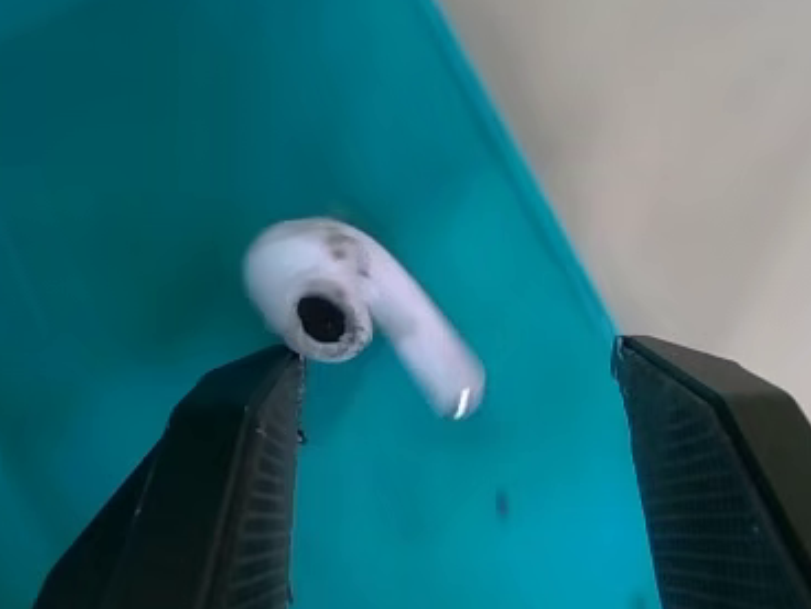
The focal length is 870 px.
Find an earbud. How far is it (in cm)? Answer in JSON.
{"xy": [358, 312], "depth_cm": 10.4}
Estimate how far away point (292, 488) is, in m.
0.093
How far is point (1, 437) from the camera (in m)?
0.110
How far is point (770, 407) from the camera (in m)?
0.075
